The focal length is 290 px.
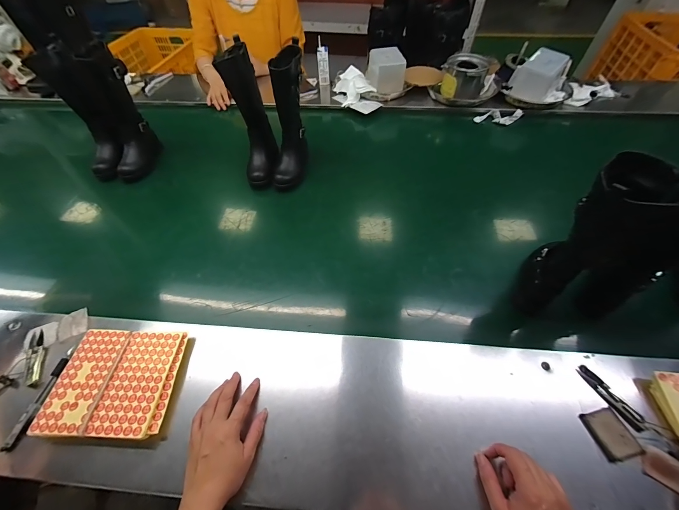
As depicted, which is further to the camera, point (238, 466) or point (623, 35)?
point (623, 35)

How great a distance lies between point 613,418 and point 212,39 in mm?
1611

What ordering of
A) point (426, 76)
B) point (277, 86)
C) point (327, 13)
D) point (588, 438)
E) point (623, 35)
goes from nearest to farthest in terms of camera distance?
point (588, 438) < point (277, 86) < point (426, 76) < point (623, 35) < point (327, 13)

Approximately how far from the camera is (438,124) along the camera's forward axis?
112.2 centimetres

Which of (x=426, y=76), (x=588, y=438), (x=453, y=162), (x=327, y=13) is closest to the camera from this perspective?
(x=588, y=438)

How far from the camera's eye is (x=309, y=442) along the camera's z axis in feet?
1.386

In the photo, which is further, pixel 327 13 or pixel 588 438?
pixel 327 13

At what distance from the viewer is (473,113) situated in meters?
1.046

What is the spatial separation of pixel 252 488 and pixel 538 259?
1.952 feet

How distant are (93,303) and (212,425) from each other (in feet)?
6.756

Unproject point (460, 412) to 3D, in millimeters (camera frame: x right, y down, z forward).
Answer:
(187, 244, 442)

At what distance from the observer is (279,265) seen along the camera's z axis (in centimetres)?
64.0

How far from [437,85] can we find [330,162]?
501 millimetres

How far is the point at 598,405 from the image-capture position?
46.3cm

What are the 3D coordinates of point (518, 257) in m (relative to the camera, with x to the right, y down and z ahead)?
(0.412, 0.007, 0.657)

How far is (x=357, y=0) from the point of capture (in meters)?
2.044

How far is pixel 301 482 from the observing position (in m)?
0.391

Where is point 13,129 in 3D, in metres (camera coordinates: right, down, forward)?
(-1.752, -0.672, 1.536)

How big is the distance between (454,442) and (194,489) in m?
0.356

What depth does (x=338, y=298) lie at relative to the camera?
1.964ft

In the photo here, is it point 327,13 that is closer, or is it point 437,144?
point 437,144

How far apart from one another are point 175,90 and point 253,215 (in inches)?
34.97

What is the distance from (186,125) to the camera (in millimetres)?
1022
